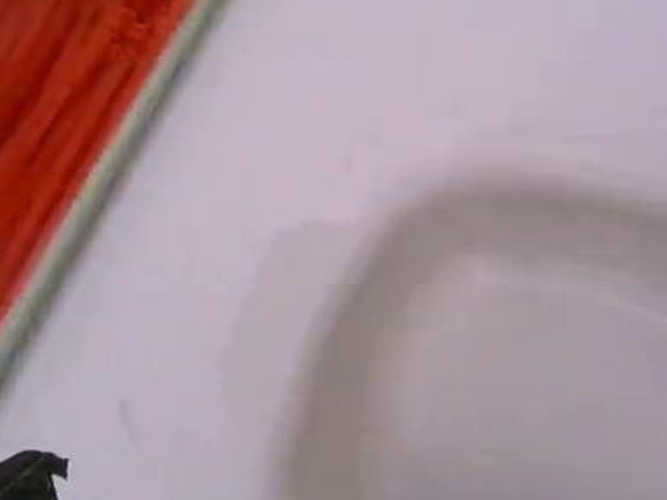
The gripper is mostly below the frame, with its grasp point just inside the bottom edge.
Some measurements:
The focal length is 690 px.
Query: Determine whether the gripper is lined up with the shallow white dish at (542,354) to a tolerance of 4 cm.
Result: No.
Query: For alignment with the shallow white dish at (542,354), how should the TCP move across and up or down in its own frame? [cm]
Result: 5.0 to the right and 5.9 down
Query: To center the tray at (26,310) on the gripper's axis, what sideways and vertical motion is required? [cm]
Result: 13.8 to the left and 6.6 down
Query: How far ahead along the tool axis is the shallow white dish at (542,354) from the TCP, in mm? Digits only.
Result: 113
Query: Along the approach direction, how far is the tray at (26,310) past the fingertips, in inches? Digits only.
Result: 5.9
